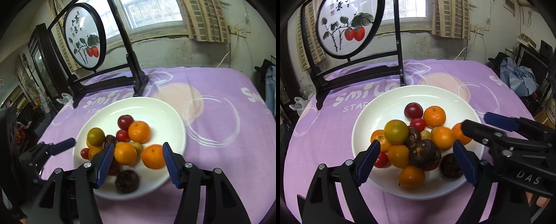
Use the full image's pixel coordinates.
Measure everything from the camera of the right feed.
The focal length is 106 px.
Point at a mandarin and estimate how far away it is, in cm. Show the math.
Location: (434, 116)
Endpoints: (423, 119), (445, 114)
Size in the image = sqrt((445 - 423)^2 + (119 - 114)^2) = 23 px
True size ≈ 4.4 cm
Depth = focal length * true size / size in the image = 106 * 4.4 / 23 = 20.3 cm
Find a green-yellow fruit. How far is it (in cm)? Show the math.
Location: (396, 132)
Endpoints: (396, 119), (396, 145)
Size in the image = 145 - 119 = 26 px
True size ≈ 3.7 cm
Depth = focal length * true size / size in the image = 106 * 3.7 / 26 = 15.1 cm
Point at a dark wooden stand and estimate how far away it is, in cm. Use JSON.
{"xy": [399, 51], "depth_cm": 26.4}
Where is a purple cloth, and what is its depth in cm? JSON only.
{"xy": [452, 76], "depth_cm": 33.9}
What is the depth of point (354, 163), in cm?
7.0
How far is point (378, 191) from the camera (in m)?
0.134
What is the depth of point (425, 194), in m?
0.112
